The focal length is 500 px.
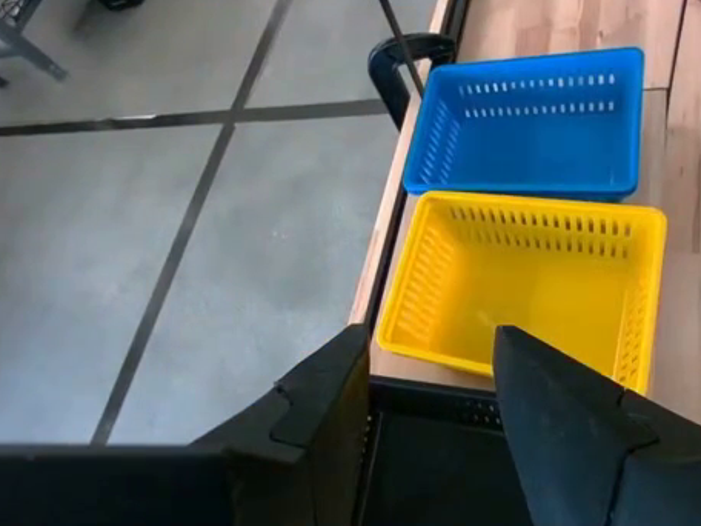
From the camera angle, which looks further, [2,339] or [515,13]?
[2,339]

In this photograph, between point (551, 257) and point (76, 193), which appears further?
point (76, 193)

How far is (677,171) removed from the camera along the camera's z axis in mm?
376

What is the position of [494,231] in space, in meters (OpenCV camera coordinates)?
(0.105, -0.023, 0.355)

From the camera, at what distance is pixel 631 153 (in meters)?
0.299

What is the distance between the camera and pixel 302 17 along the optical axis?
2275mm

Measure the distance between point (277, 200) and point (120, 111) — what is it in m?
1.258

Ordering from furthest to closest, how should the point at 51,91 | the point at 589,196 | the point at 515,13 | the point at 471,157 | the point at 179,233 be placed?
1. the point at 51,91
2. the point at 179,233
3. the point at 515,13
4. the point at 471,157
5. the point at 589,196

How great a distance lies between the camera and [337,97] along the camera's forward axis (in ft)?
6.386

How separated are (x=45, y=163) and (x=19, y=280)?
27.07 inches

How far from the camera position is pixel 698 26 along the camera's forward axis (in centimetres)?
41.9

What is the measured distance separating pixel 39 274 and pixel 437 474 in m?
2.399

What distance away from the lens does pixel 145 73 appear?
8.686ft

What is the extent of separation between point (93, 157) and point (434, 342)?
2564 mm

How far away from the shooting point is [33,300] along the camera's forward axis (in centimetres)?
222.5

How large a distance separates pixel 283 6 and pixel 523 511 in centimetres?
251.4

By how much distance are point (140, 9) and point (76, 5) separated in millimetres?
716

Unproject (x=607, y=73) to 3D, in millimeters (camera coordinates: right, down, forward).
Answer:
(188, -139, 346)

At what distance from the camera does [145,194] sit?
2204mm

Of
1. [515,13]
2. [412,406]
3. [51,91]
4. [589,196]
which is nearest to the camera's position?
[589,196]

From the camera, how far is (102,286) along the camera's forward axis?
2.070m

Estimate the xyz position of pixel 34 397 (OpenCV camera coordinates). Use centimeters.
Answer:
(-117.5, 50.4, 196.3)
